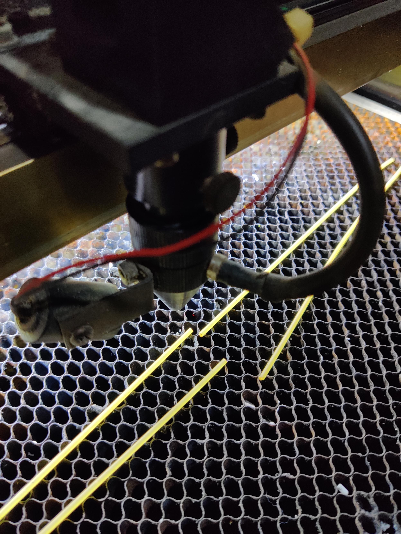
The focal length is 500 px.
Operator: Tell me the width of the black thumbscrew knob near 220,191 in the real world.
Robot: 13 millimetres
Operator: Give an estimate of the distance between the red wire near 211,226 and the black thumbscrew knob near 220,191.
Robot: 23 millimetres
